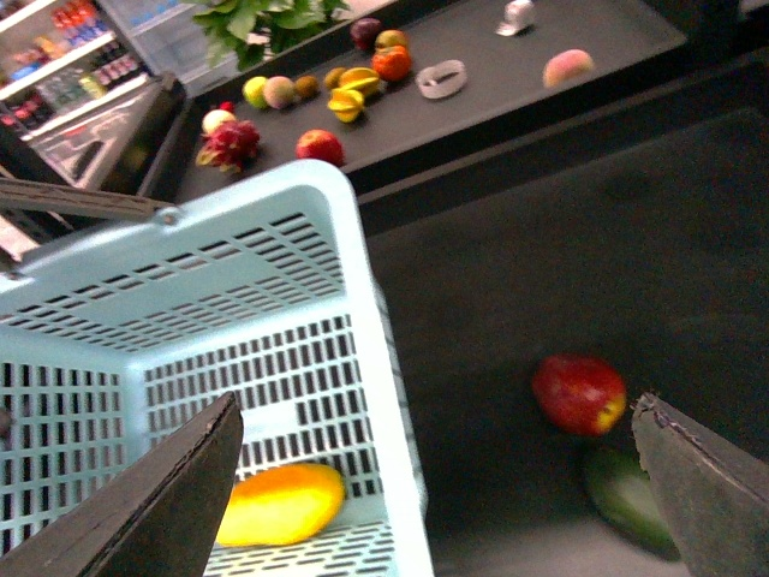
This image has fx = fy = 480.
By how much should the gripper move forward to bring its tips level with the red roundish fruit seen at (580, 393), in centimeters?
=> 27.0 cm
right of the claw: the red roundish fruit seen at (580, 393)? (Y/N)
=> Y
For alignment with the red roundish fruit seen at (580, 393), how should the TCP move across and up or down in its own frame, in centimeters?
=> 17.8 cm right, 24.0 cm down
